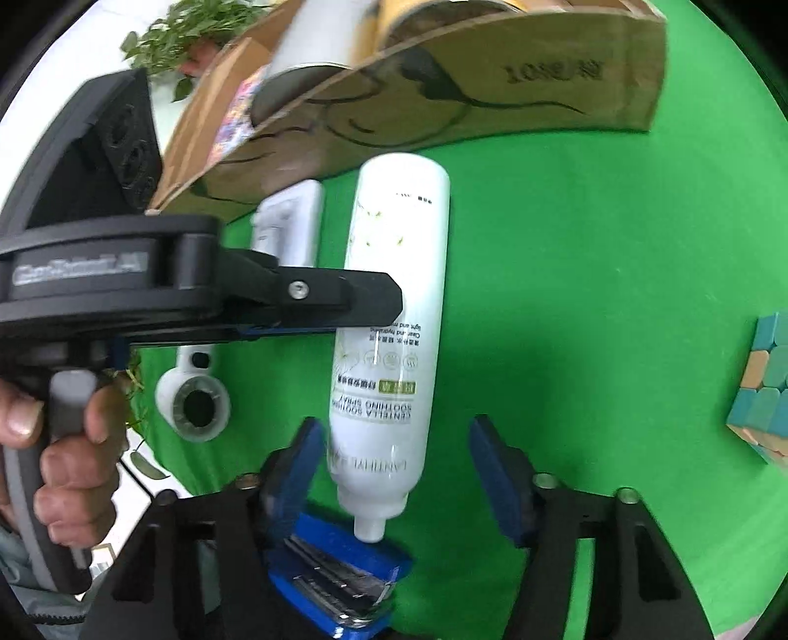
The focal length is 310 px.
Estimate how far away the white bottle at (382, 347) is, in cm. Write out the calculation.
Actual span ≈ 4.0 cm
Endpoints: (335, 342), (437, 353)
Apparent span = √((437 − 335)² + (353 − 342)²) = 103 px
Depth = focal length × actual span / apparent span = 310 × 4.0 / 103 = 12.0 cm
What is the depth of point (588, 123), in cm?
9.2
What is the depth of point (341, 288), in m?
0.092
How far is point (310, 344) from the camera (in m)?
0.167
